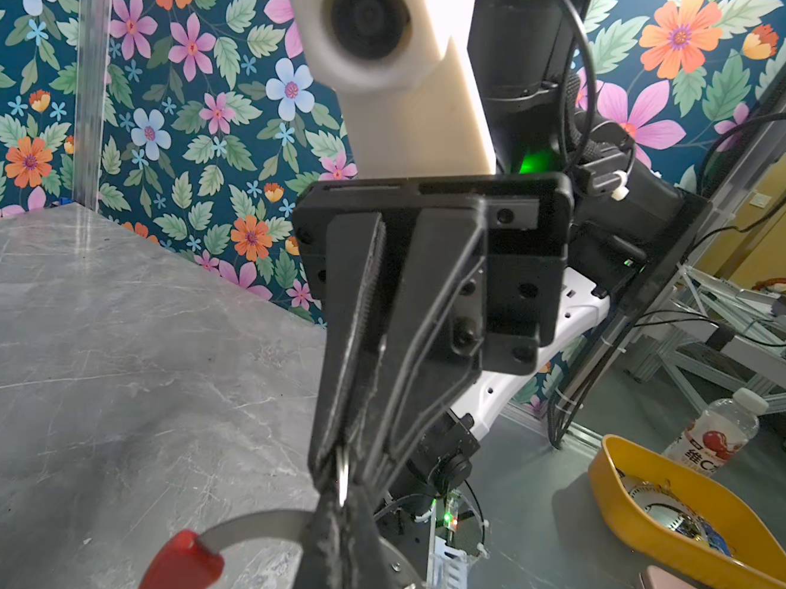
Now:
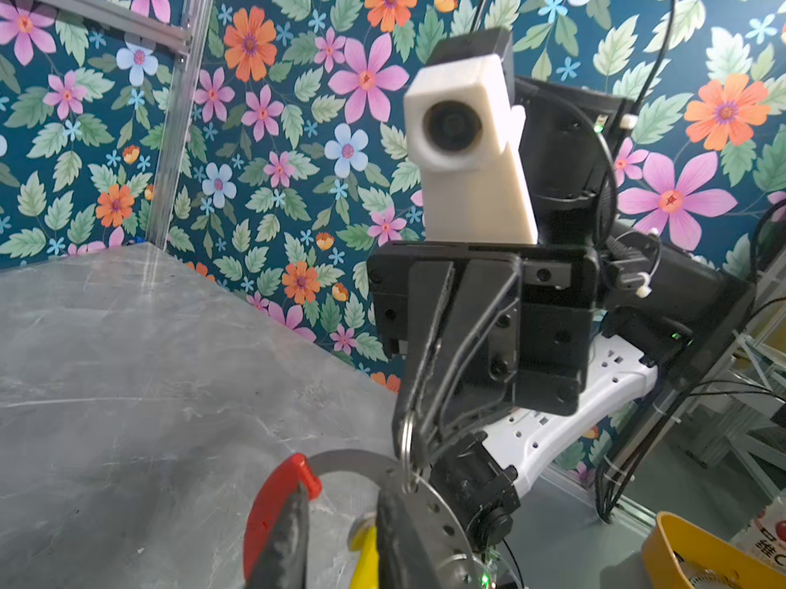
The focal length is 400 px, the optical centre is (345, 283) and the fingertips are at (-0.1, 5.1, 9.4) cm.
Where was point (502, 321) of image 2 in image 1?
[466, 288]
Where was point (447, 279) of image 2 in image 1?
[375, 239]
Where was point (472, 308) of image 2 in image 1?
[427, 280]
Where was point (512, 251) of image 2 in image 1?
[468, 188]
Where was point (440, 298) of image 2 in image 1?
[366, 268]
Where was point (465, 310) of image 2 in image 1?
[418, 284]
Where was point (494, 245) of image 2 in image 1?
[443, 179]
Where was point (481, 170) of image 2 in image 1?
[416, 87]
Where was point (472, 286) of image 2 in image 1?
[425, 247]
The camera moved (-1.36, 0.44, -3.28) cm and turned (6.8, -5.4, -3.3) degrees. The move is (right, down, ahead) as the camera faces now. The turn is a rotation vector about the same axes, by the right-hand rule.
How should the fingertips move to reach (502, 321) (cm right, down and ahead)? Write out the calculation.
In image 1: (466, 288)
Lens distortion: small, but non-square pixels can throw off triangulation
Estimated depth ≈ 16.6 cm
Right of the camera = (x - centre x) · depth / focal length = (502 - 345) · 16.6 / 400 = 6.5 cm
Down from the camera = (y - centre y) · depth / focal length = (321 - 283) · 16.6 / 400 = 1.6 cm
Offset = (right, down, depth) - fingertips = (6.5, 1.6, 16.6) - (-0.1, 5.1, 9.4) = (6.6, -3.5, 7.2) cm
Between the fingers? no
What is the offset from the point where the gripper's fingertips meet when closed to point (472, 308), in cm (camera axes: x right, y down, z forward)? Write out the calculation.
In image 1: (427, 280)
Lens distortion: small, but non-square pixels can throw off triangulation
Estimated depth ≈ 15.6 cm
Right of the camera = (x - centre x) · depth / focal length = (472 - 345) · 15.6 / 400 = 5.0 cm
Down from the camera = (y - centre y) · depth / focal length = (308 - 283) · 15.6 / 400 = 1.0 cm
Offset = (right, down, depth) - fingertips = (5.0, 1.0, 15.6) - (-0.1, 5.1, 9.4) = (5.1, -4.1, 6.2) cm
Between the fingers? no
